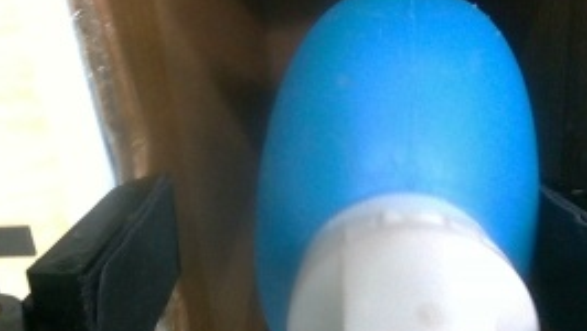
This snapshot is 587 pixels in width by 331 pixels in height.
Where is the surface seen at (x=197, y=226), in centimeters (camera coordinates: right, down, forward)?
(-2.5, 1.6, 12.3)

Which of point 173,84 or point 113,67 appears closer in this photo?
point 113,67

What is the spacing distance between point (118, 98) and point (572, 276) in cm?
8.5

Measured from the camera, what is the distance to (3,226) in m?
0.318

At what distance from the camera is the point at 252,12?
0.683 ft

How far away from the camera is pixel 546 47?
0.114 m

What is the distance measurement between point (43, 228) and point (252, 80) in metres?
0.201

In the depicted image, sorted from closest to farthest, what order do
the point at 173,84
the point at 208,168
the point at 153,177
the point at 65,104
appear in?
the point at 153,177
the point at 173,84
the point at 208,168
the point at 65,104

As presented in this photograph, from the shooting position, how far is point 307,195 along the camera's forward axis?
71 millimetres

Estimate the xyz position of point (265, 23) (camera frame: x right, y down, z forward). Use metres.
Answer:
(-0.013, -0.069, 0.234)

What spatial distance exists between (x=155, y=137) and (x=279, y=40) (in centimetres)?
14.9

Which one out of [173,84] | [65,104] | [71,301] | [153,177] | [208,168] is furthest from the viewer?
[65,104]

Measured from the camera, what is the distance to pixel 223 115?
0.505 feet

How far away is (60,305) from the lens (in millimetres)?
63

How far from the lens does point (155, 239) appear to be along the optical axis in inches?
3.21

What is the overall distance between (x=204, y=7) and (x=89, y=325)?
0.341ft

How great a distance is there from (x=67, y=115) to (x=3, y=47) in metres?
0.058

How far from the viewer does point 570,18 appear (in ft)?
0.330

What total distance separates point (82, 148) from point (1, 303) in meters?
0.232

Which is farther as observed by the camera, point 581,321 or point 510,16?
point 510,16

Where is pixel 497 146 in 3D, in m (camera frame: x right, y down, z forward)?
(0.032, -0.003, 0.074)

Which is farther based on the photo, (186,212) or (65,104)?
(65,104)

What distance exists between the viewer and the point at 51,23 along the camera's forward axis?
262 mm
